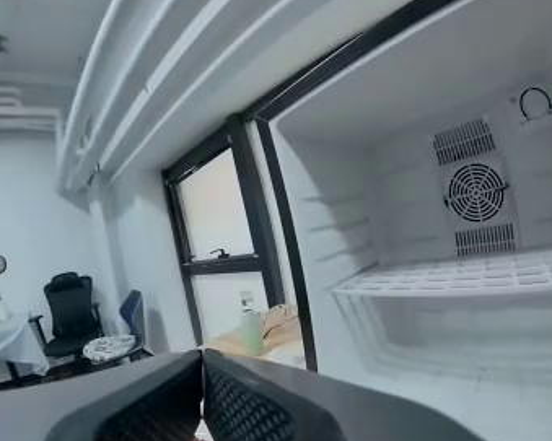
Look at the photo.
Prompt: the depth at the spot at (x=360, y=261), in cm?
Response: 40.0 cm.

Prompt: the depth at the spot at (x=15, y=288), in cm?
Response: 141.5 cm.

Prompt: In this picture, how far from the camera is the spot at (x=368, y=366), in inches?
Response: 15.0 in.

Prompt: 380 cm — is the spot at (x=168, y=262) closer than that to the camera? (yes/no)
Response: Yes.

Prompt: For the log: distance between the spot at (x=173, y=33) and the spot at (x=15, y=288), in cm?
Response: 253.0 cm.

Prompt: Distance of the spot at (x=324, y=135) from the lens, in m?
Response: 0.367 m.

